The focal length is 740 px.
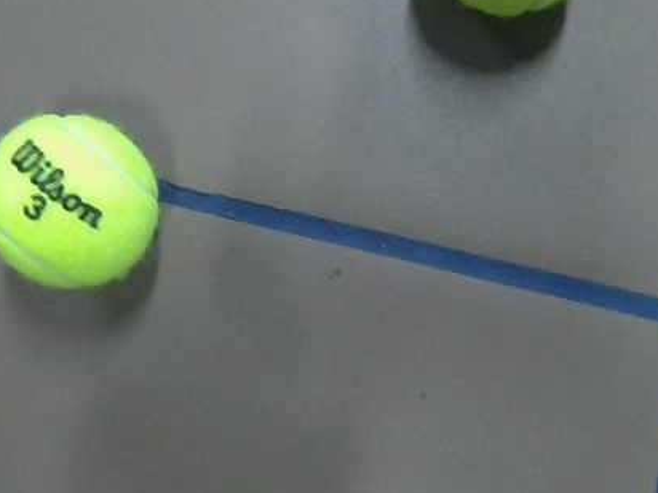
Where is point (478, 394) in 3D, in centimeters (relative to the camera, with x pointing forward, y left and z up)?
(31.9, -6.5, -6.5)

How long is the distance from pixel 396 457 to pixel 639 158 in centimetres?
16.8

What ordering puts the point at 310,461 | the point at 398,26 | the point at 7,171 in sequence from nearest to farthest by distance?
the point at 7,171, the point at 310,461, the point at 398,26

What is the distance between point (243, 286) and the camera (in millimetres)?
329

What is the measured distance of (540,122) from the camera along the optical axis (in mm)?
331

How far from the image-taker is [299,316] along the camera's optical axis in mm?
326

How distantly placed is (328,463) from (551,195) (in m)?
0.153

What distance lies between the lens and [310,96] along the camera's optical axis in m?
0.337

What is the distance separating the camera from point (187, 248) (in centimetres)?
33.2

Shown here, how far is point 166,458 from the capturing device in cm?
32.2

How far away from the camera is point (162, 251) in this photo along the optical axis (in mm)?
332

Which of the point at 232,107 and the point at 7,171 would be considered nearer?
the point at 7,171

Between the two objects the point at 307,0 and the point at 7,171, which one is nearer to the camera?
the point at 7,171

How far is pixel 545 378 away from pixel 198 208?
0.171 metres

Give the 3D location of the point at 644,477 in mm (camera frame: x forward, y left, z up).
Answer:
(311, -135, -99)

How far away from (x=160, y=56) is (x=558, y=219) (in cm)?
19.3

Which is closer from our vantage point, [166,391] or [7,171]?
[7,171]

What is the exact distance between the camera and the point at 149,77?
0.342 m

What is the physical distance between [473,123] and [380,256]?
7.2 centimetres

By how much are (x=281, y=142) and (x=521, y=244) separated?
11.6cm

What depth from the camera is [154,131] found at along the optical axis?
339 mm

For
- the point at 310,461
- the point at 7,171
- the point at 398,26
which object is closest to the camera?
the point at 7,171

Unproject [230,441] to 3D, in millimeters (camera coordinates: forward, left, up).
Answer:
(321, 43, -86)
